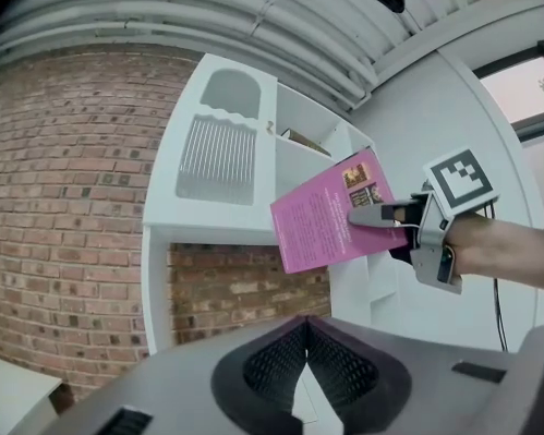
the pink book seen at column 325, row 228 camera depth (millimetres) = 269
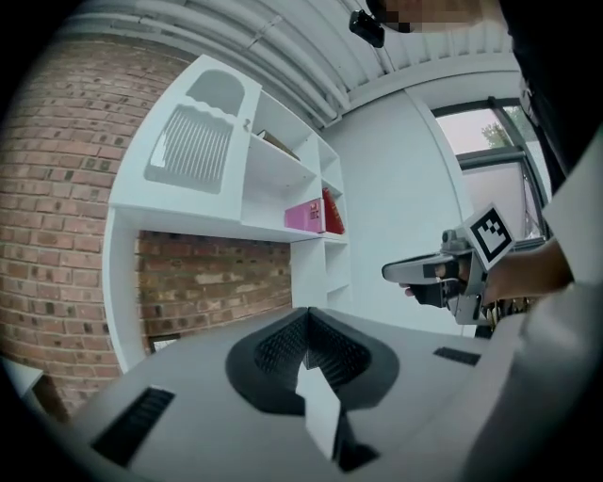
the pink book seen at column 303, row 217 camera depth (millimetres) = 682
